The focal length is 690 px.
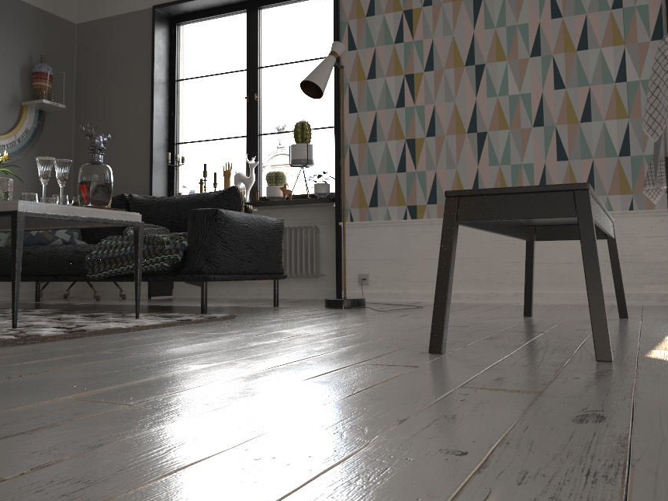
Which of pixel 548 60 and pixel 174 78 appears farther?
pixel 174 78

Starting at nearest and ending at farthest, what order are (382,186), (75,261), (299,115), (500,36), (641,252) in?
(75,261), (641,252), (500,36), (382,186), (299,115)

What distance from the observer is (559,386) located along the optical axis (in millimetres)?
1384

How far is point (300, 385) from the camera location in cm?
140

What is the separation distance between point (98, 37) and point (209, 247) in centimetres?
356

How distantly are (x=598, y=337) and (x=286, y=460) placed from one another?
1149 mm

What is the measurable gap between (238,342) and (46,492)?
1510 mm

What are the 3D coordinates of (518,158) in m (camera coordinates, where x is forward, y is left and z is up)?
(4.71, -1.27, 0.63)

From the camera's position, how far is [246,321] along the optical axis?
321 centimetres

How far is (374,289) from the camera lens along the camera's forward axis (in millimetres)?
5120

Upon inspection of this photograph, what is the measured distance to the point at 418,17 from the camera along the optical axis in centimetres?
503

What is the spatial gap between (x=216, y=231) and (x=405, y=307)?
132cm

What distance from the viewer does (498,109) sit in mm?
4774

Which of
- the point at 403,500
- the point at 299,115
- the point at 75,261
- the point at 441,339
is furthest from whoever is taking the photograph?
the point at 299,115

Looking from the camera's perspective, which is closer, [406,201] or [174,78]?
[406,201]

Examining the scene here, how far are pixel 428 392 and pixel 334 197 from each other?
401 cm

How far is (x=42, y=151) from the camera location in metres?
6.06

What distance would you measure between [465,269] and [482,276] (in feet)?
0.43

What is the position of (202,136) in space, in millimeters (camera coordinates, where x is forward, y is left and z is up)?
(43074, 8342, 7248)

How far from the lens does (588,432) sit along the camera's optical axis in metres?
1.00

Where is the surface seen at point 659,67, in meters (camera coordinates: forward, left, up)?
(1.61, -0.77, 0.43)

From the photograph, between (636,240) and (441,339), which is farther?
(636,240)

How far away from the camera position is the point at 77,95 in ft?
21.0
